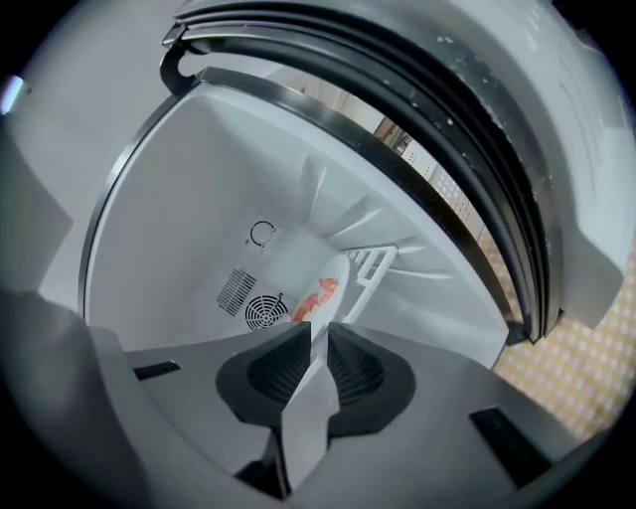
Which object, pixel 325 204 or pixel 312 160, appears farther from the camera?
pixel 325 204

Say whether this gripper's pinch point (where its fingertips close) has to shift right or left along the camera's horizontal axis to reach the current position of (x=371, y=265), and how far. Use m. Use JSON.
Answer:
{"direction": "right", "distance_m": 0.055}

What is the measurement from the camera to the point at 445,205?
78 mm

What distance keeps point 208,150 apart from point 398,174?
15.3 cm

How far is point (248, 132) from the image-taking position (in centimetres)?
8.2

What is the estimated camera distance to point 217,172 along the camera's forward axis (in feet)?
0.42

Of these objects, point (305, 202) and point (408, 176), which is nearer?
point (408, 176)

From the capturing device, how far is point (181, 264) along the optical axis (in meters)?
0.16

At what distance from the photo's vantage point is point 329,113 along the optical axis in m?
0.07

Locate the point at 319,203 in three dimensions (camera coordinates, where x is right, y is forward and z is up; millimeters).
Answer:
(0, 130, 42)

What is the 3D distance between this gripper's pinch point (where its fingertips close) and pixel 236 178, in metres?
0.18

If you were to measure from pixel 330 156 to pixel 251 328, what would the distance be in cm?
29.9

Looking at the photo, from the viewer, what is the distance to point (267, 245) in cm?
26.5

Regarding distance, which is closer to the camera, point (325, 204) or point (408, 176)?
point (408, 176)

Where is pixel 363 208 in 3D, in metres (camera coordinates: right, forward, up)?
(0.029, 0.098, 0.029)

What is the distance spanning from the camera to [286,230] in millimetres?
268

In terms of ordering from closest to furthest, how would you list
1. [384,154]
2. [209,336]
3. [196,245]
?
1. [384,154]
2. [196,245]
3. [209,336]

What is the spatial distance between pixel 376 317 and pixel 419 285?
15.8cm

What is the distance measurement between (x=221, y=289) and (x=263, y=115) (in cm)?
28.5

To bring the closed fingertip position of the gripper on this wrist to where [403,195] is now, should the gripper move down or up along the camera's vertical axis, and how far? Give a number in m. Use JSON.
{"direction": "up", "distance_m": 0.084}

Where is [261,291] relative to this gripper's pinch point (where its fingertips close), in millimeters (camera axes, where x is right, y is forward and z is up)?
(-99, 154, -22)

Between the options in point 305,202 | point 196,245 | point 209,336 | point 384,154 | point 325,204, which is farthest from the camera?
point 209,336

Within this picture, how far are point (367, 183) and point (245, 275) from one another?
25.8 centimetres

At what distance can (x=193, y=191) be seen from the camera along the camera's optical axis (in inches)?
4.61

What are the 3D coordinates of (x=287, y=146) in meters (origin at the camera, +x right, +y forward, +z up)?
(-0.020, 0.080, 0.064)

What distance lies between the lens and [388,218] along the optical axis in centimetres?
9.2

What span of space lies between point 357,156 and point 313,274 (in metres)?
0.23
